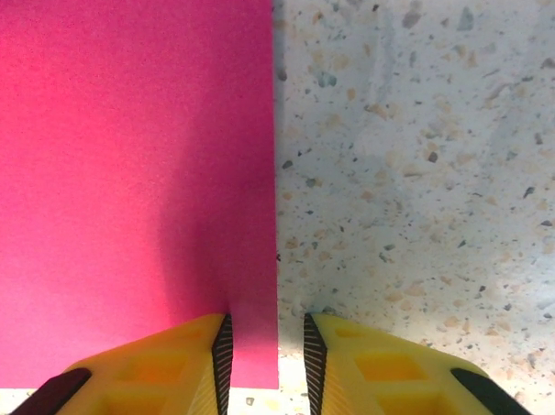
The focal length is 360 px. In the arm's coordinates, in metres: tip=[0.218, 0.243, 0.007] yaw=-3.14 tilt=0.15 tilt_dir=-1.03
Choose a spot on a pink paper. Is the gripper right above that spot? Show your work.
Pink paper: at (121, 131)
Where the gripper would land: (268, 331)
Error right in the image ≈ -0.031 m
Error up in the image ≈ 0.052 m
Image right, in the arm's axes = (cos(yaw), sin(yaw)) = (cos(-3.14), sin(-3.14)) = (-1.000, -0.002)
Image up, in the arm's axes = (-sin(yaw), cos(yaw)) = (0.002, -1.000)
Move = error right × image right + error up × image up = -0.031 × (-1.000, -0.002) + 0.052 × (0.002, -1.000) = (0.031, -0.052) m
Goal = tip + move = (0.218, 0.243) + (0.031, -0.052) = (0.249, 0.191) m
Distance to move = √(0.031² + (-0.052)²) = 0.061 m
Lined up (within 0.02 m)? 0.061 ≥ 0.02, so no
